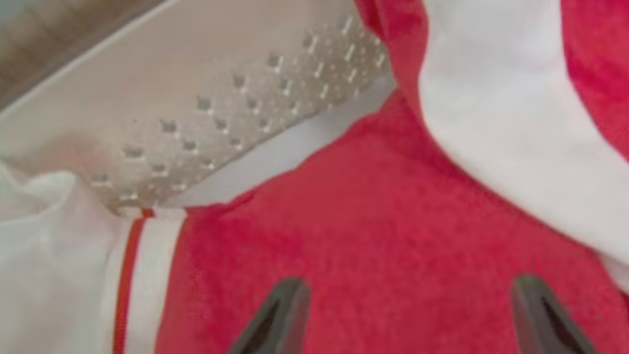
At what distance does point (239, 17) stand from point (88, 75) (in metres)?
0.045

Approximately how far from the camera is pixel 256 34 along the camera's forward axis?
17.3 cm

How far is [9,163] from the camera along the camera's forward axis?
0.506 ft

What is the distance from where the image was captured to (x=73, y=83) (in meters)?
0.149

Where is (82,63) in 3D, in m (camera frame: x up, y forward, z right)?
(0.029, 0.146, -0.059)

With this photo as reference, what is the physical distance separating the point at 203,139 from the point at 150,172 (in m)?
0.023

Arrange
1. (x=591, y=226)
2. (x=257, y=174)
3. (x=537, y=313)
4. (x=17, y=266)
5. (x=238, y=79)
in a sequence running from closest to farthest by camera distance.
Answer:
(x=537, y=313)
(x=591, y=226)
(x=17, y=266)
(x=238, y=79)
(x=257, y=174)

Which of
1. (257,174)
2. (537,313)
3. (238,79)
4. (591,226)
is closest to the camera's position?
(537,313)

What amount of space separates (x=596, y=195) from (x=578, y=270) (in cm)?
2.0

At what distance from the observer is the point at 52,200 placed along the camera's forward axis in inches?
6.62

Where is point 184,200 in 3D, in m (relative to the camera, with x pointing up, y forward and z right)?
(-0.010, 0.213, -0.051)

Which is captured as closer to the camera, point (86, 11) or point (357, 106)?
point (86, 11)

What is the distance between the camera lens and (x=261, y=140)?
219mm

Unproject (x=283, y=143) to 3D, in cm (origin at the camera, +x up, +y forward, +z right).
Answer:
(1.4, 22.1, -1.2)

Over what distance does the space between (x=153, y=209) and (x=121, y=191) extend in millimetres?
13

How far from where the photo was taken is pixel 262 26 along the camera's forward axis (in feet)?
0.563

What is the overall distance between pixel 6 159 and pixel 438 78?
119 millimetres

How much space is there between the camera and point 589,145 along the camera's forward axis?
0.382 feet

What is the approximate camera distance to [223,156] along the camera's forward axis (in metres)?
0.214

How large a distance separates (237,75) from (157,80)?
0.094ft

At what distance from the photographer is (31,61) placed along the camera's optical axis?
13.9cm

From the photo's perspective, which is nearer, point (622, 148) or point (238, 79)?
point (622, 148)
